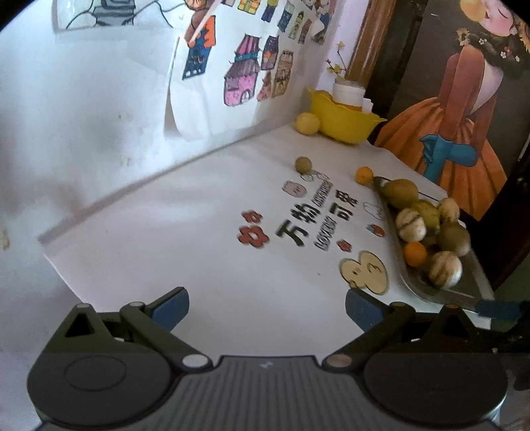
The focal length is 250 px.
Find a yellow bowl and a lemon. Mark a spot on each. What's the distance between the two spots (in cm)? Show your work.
Yellow bowl: pixel (344, 123), depth ≈ 53.3 cm
Lemon: pixel (308, 123), depth ≈ 53.4 cm
Gap across the image ≈ 9.1 cm
Depth gap = 53.4 − 53.3 = 0.1 cm
Straight-line distance = √(gap across the image² + depth gap²) = √(9.1² + 0.1²) = 9.1 cm
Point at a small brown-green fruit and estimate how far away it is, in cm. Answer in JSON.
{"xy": [303, 164], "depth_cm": 37.7}
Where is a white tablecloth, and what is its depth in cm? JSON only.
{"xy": [185, 232], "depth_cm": 22.4}
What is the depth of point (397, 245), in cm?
28.4
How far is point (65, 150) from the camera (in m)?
0.145
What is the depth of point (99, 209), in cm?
20.6
